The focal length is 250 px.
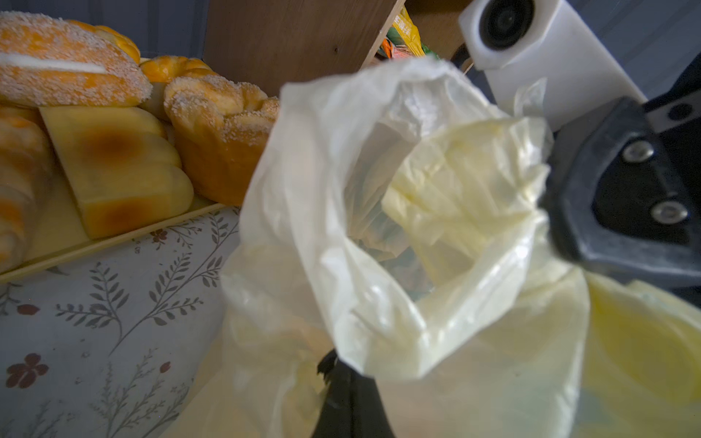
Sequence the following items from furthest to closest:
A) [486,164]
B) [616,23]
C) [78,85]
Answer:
1. [616,23]
2. [78,85]
3. [486,164]

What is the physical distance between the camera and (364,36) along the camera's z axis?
232 mm

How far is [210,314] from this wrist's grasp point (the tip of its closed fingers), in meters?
0.174

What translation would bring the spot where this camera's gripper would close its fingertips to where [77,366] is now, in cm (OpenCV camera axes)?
(-17.7, 3.8, 6.6)

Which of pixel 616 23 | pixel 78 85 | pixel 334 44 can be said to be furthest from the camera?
pixel 616 23

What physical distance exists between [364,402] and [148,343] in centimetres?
19.8

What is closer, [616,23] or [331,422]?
[331,422]

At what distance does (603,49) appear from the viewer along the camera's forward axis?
107 millimetres

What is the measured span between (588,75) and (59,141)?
32.6 centimetres

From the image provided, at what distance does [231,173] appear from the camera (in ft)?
0.785

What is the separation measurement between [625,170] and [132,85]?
33.4cm

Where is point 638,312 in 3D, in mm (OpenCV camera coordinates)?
(76, 23, 65)

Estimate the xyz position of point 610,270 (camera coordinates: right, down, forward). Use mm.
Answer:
(64, 12, 60)

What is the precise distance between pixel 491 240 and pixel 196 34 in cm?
48.3

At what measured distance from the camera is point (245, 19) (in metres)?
0.315

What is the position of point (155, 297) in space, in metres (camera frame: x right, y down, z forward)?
(-0.160, 0.060, 0.201)

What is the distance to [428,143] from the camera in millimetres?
62

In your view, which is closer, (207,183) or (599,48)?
(599,48)

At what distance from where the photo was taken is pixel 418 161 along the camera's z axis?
62 millimetres

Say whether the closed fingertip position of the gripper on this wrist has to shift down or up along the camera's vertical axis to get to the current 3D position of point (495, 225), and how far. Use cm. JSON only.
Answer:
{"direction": "up", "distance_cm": 4.9}

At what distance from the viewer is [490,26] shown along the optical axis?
116 millimetres

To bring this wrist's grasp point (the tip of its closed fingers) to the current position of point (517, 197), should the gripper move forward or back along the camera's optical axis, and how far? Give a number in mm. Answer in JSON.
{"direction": "back", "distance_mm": 37}

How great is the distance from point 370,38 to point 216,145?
0.556ft

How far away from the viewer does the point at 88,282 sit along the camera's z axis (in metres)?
0.184

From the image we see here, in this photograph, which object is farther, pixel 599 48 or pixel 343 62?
pixel 343 62

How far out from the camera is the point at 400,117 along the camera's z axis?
63mm

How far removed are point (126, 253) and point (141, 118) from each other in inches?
4.42
